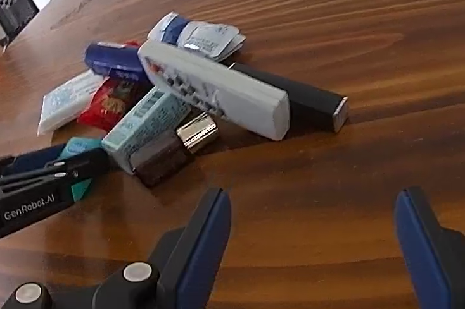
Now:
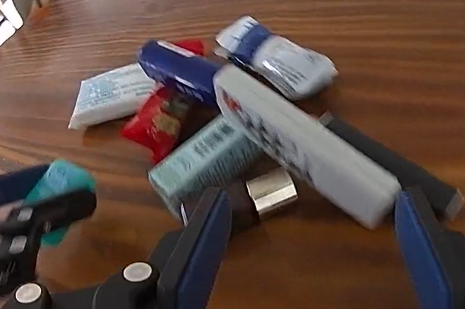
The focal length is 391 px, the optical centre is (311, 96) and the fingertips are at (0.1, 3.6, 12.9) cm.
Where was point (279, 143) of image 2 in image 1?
[195, 90]
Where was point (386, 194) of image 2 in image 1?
[277, 104]
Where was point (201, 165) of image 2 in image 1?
[140, 124]
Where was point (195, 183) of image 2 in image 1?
[137, 138]
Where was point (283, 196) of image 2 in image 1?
[206, 133]
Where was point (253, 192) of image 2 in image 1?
[183, 135]
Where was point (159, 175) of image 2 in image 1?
[109, 139]
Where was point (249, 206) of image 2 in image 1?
[179, 145]
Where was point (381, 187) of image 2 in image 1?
[274, 100]
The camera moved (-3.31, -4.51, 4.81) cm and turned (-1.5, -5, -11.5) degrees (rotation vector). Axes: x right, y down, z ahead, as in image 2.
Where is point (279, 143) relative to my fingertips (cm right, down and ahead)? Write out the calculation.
Match in image 1: (195, 90)
Lens distortion: small
With the camera's turn undone = (195, 90) rotated by (1.5, 5, 11.5) degrees = (235, 61)
Shift in y = 61 - 143 = -82 px
Pixels from centre = 61 - 96 = -35 px
Depth = (focal length × move down - pixels from centre × move ahead) / shift = (391 × (-4.51) - (-35) × 4.81) / (-82) = (-1763.41 - (-168.35)) / (-82) = -1595.06 / (-82) = 19.5 cm
Right of the camera = (x - centre x) × depth / focal length = (279 - 311) × 19.5 / 391 = -1.6 cm
Down from the camera = (y - centre y) × depth / focal length = (143 - 96) × 19.5 / 391 = 2.3 cm
Offset = (right, down, depth) - fingertips = (-1.6, 2.3, 19.5) - (0.1, 3.6, 12.9) = (-1.7, -1.3, 6.6) cm
Between the fingers? no
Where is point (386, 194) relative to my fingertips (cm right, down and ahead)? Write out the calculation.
Match in image 1: (277, 104)
Lens distortion: small
With the camera's turn undone = (277, 104) rotated by (1.5, 5, 11.5) degrees = (311, 90)
Shift in y = 90 - 194 = -104 px
Pixels from centre = 90 - 96 = -6 px
Depth = (focal length × move down - pixels from centre × move ahead) / shift = (391 × (-4.51) - (-6) × 4.81) / (-104) = (-1763.41 - (-28.86)) / (-104) = -1734.55 / (-104) = 16.7 cm
Right of the camera ≈ 3.3 cm
Down from the camera ≈ 4.3 cm
Offset = (right, down, depth) - fingertips = (3.3, 4.3, 16.7) - (0.1, 3.6, 12.9) = (3.2, 0.7, 3.8) cm
Between the fingers? no
